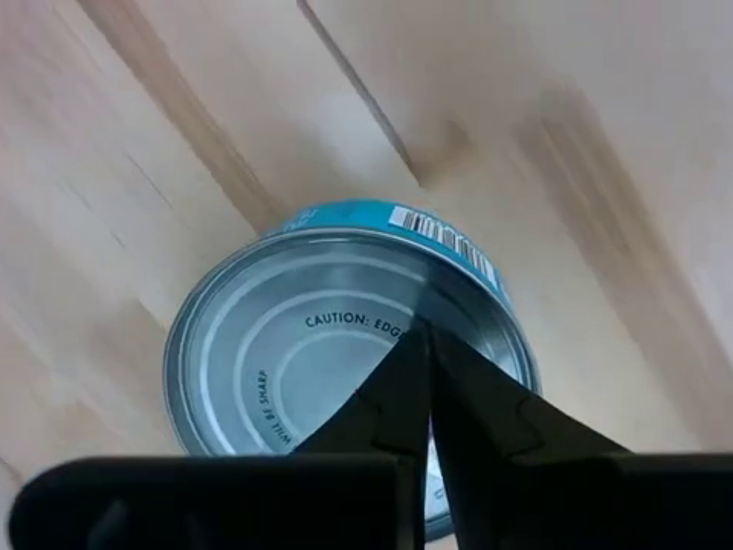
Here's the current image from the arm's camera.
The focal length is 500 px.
Question: Is point 237,350 more distant from the camera than 30 cm? Yes or no?
Answer: no

Question: Range to point 96,147? Roughly is fine.
Answer: 12 cm

Question: how far away is point 124,381 from the camera in this shot
Roughly is fine.
Answer: 15 cm

Question: What's the distance to the teal-labelled can at pixel 318,358 from the camera position? Roughly is fine.
Answer: 12 cm

Question: Please report the distance between the lens and point 574,240. Roughly is fine.
Answer: 12 cm

